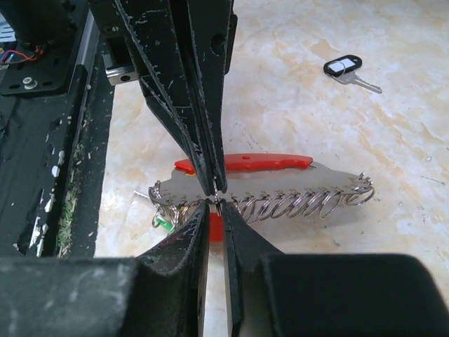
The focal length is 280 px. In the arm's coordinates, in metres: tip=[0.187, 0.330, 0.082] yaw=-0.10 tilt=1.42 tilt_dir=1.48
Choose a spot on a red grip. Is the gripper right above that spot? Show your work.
Red grip: pixel (236, 161)
Spot straight below the gripper: (220, 246)
Offset right in the image ≈ 0.013 m
Offset up in the image ≈ 0.068 m
Image right, in the arm's axes = (cos(yaw), sin(yaw)) = (cos(-0.10), sin(-0.10)) = (0.995, -0.100)
Image up, in the arm's axes = (-sin(yaw), cos(yaw)) = (0.100, 0.995)
Move = offset right × image right + offset up × image up = 0.013 × (0.995, -0.100) + 0.068 × (0.100, 0.995) = (0.020, 0.066) m
New position = tip + move = (0.187, 0.330) + (0.020, 0.066) = (0.207, 0.396) m
Length of the move = √(0.020² + 0.066²) = 0.069 m
Lined up (within 0.02 m)? 0.069 ≥ 0.02, so no
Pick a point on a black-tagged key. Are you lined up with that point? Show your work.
Black-tagged key: pixel (346, 63)
Spot straight below the gripper: (220, 246)
Offset right in the image ≈ 0.138 m
Offset up in the image ≈ 0.199 m
Image right, in the arm's axes = (cos(yaw), sin(yaw)) = (cos(-0.10), sin(-0.10)) = (0.995, -0.100)
Image up, in the arm's axes = (-sin(yaw), cos(yaw)) = (0.100, 0.995)
Move = offset right × image right + offset up × image up = 0.138 × (0.995, -0.100) + 0.199 × (0.100, 0.995) = (0.157, 0.184) m
New position = tip + move = (0.187, 0.330) + (0.157, 0.184) = (0.344, 0.514) m
Length of the move = √(0.157² + 0.184²) = 0.242 m
Lined up (within 0.02 m)? 0.242 ≥ 0.02, so no
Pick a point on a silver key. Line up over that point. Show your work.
Silver key: pixel (348, 77)
Spot straight below the gripper: (220, 246)
Offset right in the image ≈ 0.137 m
Offset up in the image ≈ 0.181 m
Image right, in the arm's axes = (cos(yaw), sin(yaw)) = (cos(-0.10), sin(-0.10)) = (0.995, -0.100)
Image up, in the arm's axes = (-sin(yaw), cos(yaw)) = (0.100, 0.995)
Move = offset right × image right + offset up × image up = 0.137 × (0.995, -0.100) + 0.181 × (0.100, 0.995) = (0.154, 0.166) m
New position = tip + move = (0.187, 0.330) + (0.154, 0.166) = (0.341, 0.496) m
Length of the move = √(0.154² + 0.166²) = 0.226 m
Lined up before moving (within 0.02 m)? 0.226 ≥ 0.02, so no
